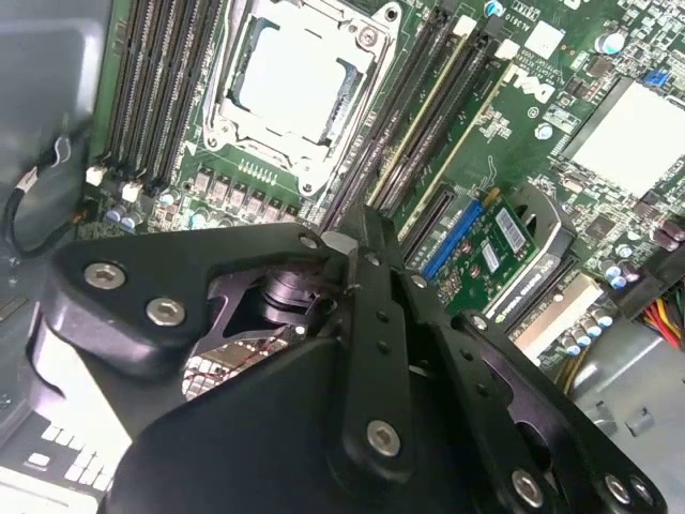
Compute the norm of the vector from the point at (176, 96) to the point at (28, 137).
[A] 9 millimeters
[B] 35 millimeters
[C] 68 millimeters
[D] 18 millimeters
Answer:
[C]
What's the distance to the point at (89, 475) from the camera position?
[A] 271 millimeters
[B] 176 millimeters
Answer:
[B]
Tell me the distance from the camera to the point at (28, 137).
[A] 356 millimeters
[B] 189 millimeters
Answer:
[B]
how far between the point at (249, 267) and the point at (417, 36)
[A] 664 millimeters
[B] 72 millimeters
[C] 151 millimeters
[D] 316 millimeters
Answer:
[C]
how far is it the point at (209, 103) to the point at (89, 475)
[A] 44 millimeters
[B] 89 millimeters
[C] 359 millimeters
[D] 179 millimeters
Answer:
[D]
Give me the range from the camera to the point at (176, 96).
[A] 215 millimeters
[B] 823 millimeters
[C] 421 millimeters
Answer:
[A]
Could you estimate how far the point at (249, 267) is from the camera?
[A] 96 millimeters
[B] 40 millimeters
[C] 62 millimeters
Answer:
[A]
